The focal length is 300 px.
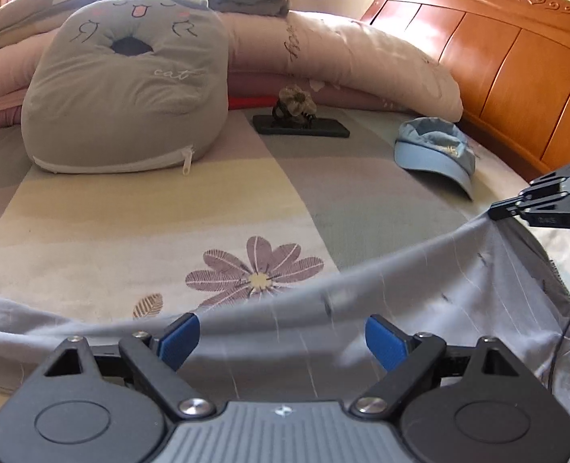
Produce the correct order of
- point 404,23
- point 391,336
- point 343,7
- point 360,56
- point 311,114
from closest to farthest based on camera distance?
point 391,336 → point 311,114 → point 360,56 → point 404,23 → point 343,7

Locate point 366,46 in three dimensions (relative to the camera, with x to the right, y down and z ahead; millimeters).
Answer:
(191, -436, 592)

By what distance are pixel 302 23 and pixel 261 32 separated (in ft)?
0.392

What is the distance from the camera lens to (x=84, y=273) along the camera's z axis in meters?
0.202

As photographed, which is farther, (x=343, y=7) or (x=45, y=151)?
(x=343, y=7)

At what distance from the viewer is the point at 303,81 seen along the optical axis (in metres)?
0.599

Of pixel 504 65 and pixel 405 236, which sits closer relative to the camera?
pixel 405 236

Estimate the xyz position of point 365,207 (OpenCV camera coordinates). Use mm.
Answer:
(93, -29, 339)

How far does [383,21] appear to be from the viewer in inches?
45.11

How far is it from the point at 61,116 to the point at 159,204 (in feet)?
0.611

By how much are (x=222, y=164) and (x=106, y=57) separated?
9.50 inches

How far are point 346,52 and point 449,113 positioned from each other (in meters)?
0.372

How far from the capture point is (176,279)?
0.221 m

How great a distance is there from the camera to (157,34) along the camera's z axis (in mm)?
345

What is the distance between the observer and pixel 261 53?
19.55 inches

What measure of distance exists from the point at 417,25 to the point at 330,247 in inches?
48.92

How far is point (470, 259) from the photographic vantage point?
0.257 metres

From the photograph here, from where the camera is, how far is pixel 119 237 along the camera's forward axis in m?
0.241

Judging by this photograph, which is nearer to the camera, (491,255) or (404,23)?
(491,255)

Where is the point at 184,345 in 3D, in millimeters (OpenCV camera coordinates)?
(-42, 47, 115)

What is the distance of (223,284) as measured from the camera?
0.227 m

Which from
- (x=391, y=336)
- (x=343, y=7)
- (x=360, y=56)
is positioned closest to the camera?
(x=391, y=336)

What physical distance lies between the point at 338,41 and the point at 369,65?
9.0 centimetres
